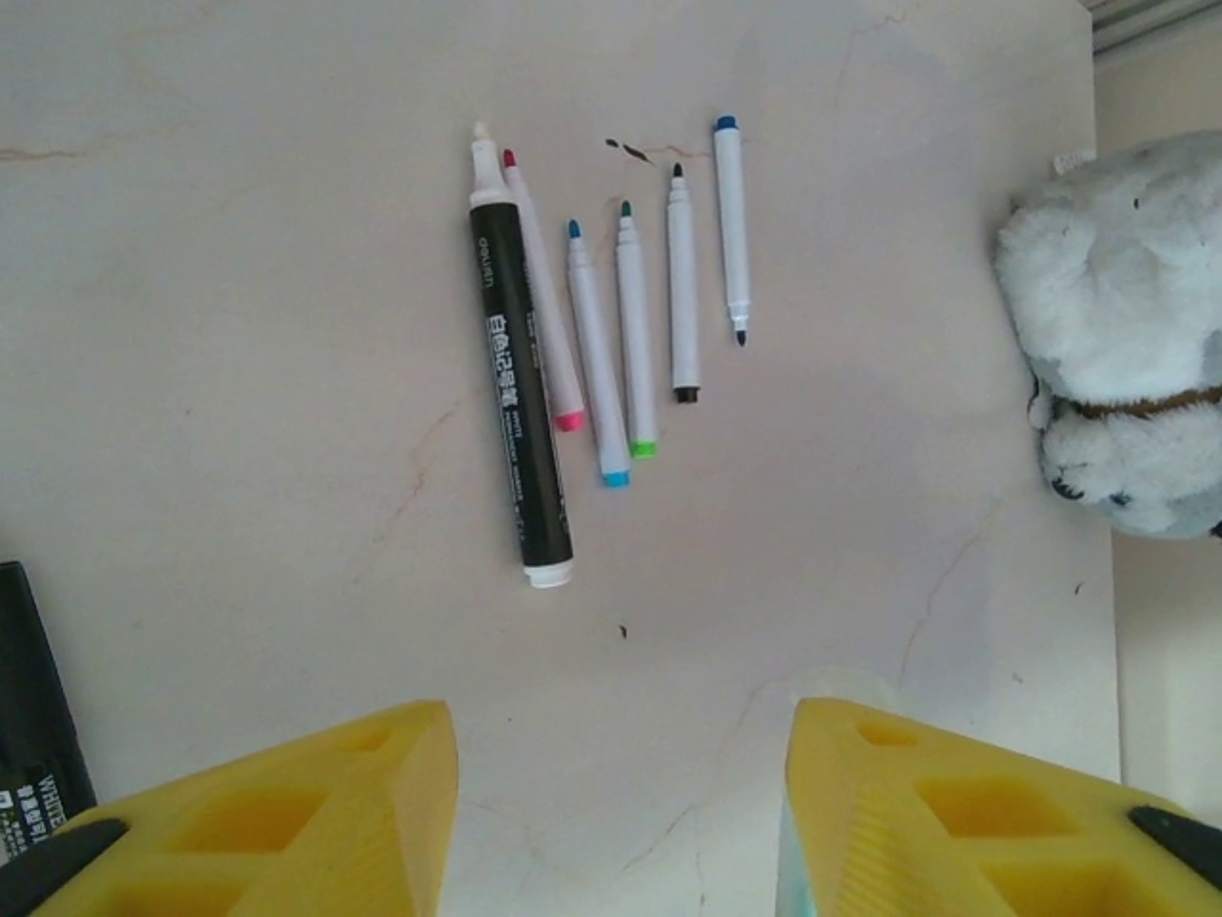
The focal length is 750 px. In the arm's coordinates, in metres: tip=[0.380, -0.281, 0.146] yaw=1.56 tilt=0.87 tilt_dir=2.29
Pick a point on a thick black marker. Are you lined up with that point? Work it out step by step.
Thick black marker: pixel (520, 383)
Spot straight below the gripper: (293, 634)
Offset right in the picture ≈ 0.058 m
Offset up in the picture ≈ 0.069 m
Picture right, in the arm's axes = (cos(yaw), sin(yaw)) = (cos(1.56), sin(1.56)) = (0.011, 1.000)
Picture up, in the arm's axes = (-sin(yaw), cos(yaw)) = (-1.000, 0.011)
Move = offset right × picture right + offset up × picture up = 0.058 × (0.011, 1.000) + 0.069 × (-1.000, 0.011) = (-0.068, 0.059) m
Goal = tip + move = (0.380, -0.281) + (-0.068, 0.059) = (0.312, -0.222) m
Length of the move = √((-0.068)² + 0.059²) = 0.090 m
Lined up (within 0.02 m)? 0.090 ≥ 0.02, so no
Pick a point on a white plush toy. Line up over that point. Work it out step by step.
White plush toy: pixel (1127, 325)
Spot straight below the gripper: (293, 634)
Offset right in the picture ≈ 0.426 m
Offset up in the picture ≈ 0.135 m
Picture right, in the arm's axes = (cos(yaw), sin(yaw)) = (cos(1.56), sin(1.56)) = (0.011, 1.000)
Picture up, in the arm's axes = (-sin(yaw), cos(yaw)) = (-1.000, 0.011)
Move = offset right × picture right + offset up × picture up = 0.426 × (0.011, 1.000) + 0.135 × (-1.000, 0.011) = (-0.130, 0.427) m
Goal = tip + move = (0.380, -0.281) + (-0.130, 0.427) = (0.250, 0.146) m
Length of the move = √((-0.130)² + 0.427²) = 0.446 m
Lined up to begin with (within 0.02 m)? 0.446 ≥ 0.02, so no
